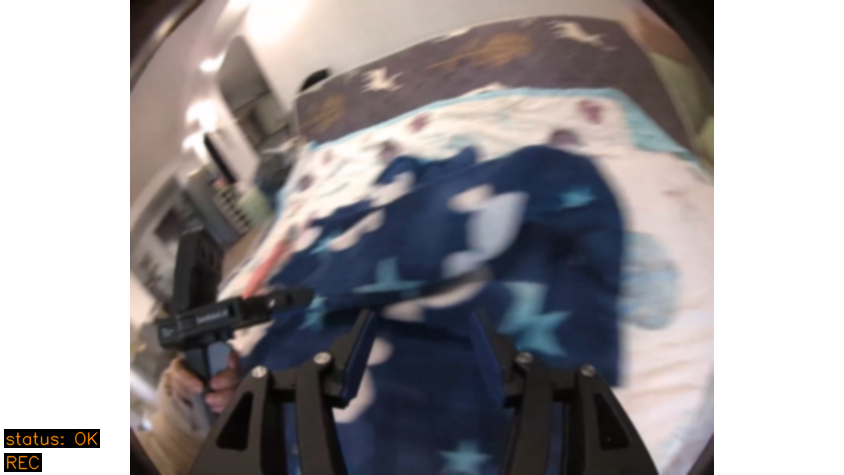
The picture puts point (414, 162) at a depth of three hundred thirty-nine millimetres.
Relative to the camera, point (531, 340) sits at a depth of one hundred twenty-five millimetres.
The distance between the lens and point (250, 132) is two thousand three hundred eleven millimetres.
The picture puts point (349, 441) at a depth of one hundred twelve millimetres.
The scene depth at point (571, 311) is one hundred twenty-five millimetres.
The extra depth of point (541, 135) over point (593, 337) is three hundred fifty-eight millimetres.
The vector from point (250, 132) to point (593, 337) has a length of four thousand eighty-seven millimetres.
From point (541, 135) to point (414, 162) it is three hundred seventy-eight millimetres.
